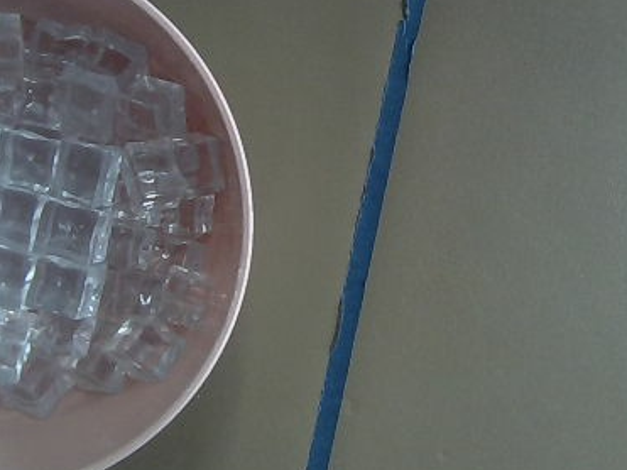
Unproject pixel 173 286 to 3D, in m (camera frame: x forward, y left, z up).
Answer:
(0.330, 0.059, -0.021)

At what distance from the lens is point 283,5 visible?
36.5 centimetres

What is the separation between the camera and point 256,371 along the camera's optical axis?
378mm

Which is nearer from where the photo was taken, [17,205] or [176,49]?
[176,49]

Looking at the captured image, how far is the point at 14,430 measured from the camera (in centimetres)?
33.1

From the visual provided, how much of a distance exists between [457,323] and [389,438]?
64mm

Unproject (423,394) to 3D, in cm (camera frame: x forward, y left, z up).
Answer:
(37.7, -5.2, -7.6)

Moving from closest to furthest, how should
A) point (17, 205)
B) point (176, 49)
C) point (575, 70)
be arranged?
point (176, 49) < point (17, 205) < point (575, 70)

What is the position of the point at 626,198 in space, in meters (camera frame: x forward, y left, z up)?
(0.367, -0.148, 0.017)

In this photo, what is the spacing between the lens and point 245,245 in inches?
11.10

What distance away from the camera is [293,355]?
377 millimetres

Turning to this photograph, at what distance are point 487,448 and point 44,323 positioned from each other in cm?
21.1

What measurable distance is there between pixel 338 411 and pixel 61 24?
0.22m

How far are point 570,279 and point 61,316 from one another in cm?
23.1

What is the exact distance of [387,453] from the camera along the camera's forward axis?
38.0cm

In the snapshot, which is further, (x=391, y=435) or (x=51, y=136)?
(x=391, y=435)

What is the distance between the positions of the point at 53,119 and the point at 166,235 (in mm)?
67

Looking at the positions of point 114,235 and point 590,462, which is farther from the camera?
point 590,462

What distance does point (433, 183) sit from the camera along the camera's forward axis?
0.37 m

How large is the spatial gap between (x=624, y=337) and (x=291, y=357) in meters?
0.16

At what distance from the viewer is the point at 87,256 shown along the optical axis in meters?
0.32

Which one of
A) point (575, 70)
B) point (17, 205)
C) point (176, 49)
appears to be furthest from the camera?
point (575, 70)

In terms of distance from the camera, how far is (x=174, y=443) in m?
0.38
